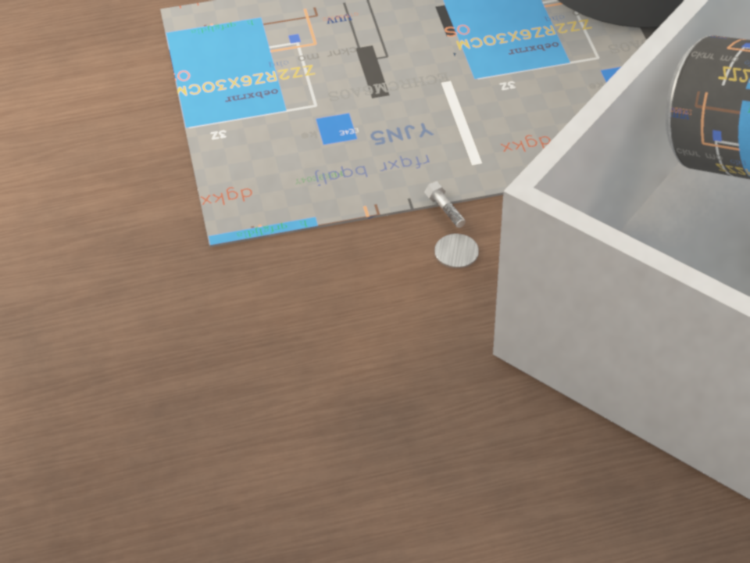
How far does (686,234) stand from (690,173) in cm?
4.6

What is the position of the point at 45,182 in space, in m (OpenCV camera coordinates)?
(-0.187, -0.056, 0.862)

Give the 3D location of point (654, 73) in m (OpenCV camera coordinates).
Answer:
(0.137, -0.102, 0.749)

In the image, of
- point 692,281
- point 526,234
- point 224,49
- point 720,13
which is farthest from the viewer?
point 224,49

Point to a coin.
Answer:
(456, 251)

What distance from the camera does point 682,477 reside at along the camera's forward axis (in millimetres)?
727

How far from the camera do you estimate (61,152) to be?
34.55 inches

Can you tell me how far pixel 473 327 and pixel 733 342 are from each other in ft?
0.563

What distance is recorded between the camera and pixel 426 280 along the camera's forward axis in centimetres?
81.0

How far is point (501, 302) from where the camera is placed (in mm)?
740

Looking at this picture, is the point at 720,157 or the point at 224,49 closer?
the point at 720,157

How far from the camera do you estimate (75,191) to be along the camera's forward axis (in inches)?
33.73

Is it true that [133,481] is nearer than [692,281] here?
No

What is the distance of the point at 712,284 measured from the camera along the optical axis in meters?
0.645

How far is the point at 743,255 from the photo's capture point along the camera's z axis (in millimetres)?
810

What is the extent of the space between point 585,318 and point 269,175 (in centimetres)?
23.3

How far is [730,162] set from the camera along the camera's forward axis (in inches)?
28.41

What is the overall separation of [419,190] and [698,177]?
156 millimetres
